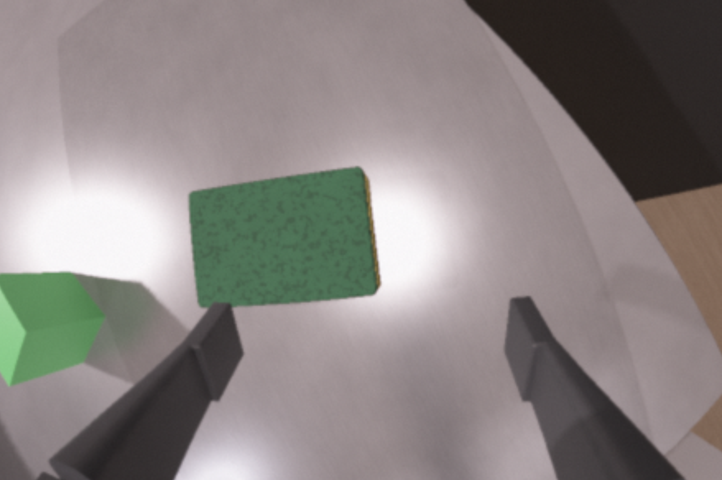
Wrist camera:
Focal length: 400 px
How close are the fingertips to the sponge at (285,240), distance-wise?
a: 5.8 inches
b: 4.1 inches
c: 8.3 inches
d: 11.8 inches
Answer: b
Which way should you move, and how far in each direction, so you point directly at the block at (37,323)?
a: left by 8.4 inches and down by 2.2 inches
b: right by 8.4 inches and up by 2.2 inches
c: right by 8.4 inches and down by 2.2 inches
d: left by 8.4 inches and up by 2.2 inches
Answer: a
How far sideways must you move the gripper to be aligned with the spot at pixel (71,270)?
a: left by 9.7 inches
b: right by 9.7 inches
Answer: a
